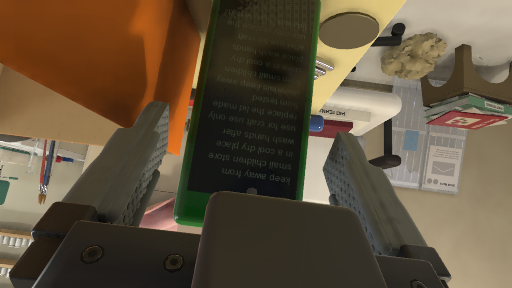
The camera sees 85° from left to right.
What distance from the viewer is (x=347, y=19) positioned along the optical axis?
214 mm

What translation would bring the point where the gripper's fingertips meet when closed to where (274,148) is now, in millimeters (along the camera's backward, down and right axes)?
(-12, 6, 14)

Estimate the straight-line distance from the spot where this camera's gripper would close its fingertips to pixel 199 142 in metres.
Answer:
0.03

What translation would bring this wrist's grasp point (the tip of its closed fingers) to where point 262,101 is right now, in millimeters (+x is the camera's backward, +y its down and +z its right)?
(-17, -23, 6)

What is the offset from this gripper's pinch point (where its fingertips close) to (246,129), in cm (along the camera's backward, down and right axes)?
(-1.2, -0.6, -0.3)

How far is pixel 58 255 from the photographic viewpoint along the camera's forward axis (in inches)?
2.40

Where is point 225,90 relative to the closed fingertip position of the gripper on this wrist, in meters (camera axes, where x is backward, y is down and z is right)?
(-0.015, -0.030, -0.016)

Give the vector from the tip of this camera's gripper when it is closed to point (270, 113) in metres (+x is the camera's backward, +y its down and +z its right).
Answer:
(-0.016, -0.016, 0.011)

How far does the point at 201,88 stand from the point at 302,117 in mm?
65

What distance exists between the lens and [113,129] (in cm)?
25.5

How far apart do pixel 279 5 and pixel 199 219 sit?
14.6 cm

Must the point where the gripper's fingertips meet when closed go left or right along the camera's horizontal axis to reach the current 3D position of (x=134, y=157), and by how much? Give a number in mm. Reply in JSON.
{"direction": "left", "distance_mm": 43}

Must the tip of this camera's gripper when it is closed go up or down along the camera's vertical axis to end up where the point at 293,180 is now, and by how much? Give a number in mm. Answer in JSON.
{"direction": "down", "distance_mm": 25}

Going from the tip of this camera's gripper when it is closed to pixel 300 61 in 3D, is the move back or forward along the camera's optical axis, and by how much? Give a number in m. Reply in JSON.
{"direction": "forward", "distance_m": 0.025}

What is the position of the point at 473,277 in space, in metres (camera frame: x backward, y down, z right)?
(-1.686, 0.798, 1.300)

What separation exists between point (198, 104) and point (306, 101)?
0.07 m

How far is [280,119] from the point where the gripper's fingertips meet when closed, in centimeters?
2.7

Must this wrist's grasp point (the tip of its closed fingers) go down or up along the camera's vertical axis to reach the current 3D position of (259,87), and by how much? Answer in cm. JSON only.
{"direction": "up", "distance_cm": 3.2}

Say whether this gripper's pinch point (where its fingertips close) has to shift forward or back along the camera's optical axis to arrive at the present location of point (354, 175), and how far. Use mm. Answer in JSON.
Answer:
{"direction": "back", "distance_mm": 34}

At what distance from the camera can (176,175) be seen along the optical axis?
56.8cm
